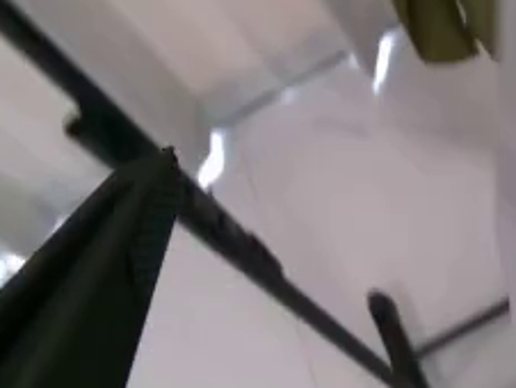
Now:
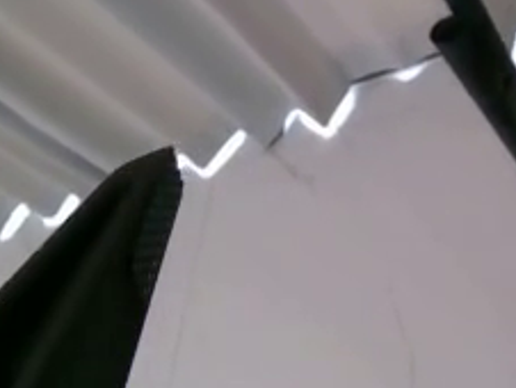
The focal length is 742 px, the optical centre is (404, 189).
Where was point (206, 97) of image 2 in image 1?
out of view
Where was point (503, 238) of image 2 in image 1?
[240, 324]
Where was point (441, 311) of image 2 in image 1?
out of view
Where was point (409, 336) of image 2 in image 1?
out of view
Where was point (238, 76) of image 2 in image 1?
out of view
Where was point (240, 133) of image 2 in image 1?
out of view
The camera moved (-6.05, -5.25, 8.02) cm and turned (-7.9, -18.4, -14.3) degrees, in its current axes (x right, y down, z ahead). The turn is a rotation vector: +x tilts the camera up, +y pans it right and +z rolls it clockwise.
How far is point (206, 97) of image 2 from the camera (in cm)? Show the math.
In image 1: out of view, so can't triangulate
Estimated depth ≈ 149.9 cm
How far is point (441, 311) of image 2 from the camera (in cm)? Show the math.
In image 1: out of view, so can't triangulate
Estimated depth ≈ 124.5 cm
